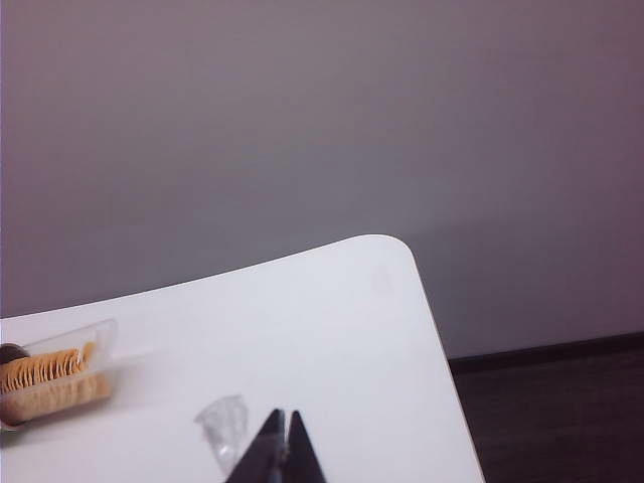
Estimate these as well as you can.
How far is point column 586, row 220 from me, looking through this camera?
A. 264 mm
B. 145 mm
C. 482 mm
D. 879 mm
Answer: D
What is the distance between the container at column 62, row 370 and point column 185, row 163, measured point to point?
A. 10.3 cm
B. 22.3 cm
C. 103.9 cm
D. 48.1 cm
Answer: D
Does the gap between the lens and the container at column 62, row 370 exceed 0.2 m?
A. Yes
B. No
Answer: A
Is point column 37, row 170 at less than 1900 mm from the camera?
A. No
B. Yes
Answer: B
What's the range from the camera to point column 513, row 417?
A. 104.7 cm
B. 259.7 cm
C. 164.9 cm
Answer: A
